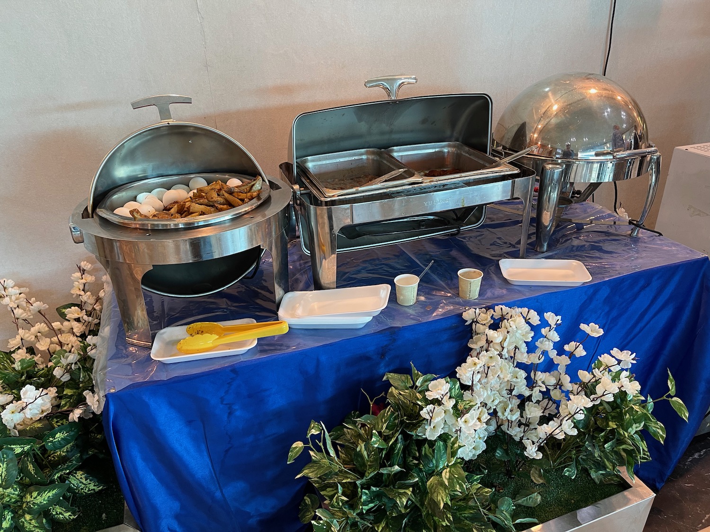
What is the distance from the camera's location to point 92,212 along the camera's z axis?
112cm

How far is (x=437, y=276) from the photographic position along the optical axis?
1.38 m

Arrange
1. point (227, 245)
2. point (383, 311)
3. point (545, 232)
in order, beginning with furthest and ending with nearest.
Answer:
point (545, 232) → point (383, 311) → point (227, 245)

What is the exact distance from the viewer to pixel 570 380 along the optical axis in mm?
1443

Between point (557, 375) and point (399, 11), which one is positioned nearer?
point (557, 375)

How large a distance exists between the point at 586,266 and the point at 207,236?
107 cm

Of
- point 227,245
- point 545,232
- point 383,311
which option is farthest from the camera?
point 545,232

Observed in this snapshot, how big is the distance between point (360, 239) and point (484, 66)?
1019mm

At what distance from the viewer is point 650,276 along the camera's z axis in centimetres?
135

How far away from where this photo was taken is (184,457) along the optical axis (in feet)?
3.56

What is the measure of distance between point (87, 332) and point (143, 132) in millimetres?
684

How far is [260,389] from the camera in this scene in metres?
1.10

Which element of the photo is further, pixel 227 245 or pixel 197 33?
pixel 197 33

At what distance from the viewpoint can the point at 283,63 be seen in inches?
63.9

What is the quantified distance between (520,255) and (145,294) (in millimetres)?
1119

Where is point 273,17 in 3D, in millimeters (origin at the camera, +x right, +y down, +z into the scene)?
(-267, -818, 1550)

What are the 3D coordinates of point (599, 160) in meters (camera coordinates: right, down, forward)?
(0.70, -0.30, 1.36)

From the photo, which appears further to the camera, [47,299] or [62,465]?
[47,299]

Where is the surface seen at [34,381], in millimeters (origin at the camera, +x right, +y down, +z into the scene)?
(-933, 336, 1373)

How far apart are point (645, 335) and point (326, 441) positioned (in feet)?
3.39

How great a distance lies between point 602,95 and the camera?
1.41 m

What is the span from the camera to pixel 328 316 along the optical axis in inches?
44.8

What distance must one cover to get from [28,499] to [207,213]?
2.62ft
